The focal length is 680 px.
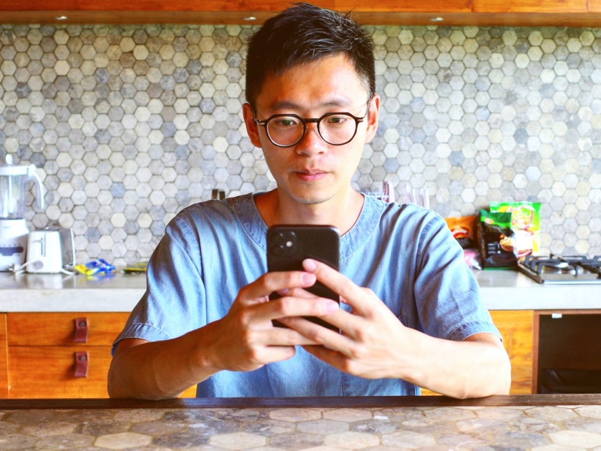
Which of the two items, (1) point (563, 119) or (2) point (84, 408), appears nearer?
(2) point (84, 408)

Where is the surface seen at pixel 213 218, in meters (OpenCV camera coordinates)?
(-0.16, -0.01, 1.29)

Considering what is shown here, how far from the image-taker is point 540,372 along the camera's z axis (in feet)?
8.11

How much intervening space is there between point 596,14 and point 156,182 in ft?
5.43

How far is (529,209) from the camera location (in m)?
2.56

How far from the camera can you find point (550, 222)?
8.67 feet

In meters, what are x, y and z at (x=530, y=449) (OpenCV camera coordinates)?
(0.26, 0.25, 0.78)

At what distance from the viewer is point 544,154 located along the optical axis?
2.62m

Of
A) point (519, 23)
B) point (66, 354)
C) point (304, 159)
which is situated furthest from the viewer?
point (519, 23)

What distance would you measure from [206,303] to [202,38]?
5.08 feet

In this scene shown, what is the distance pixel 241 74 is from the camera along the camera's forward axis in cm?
257

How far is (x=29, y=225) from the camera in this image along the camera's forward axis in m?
2.60

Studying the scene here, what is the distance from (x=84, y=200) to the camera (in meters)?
2.60

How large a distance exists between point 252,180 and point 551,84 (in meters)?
1.20

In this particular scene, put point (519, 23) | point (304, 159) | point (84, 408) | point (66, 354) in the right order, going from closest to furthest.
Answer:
point (84, 408) < point (304, 159) < point (66, 354) < point (519, 23)

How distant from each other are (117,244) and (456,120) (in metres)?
1.38

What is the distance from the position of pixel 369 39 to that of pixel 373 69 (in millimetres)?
54

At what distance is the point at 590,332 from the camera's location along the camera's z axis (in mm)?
2581

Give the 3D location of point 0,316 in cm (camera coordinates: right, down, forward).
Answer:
(-92, 28, 209)

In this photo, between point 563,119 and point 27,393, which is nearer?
point 27,393

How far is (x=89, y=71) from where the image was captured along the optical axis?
2554mm

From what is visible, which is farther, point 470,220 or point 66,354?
point 470,220

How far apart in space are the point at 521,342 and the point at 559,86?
41.5 inches
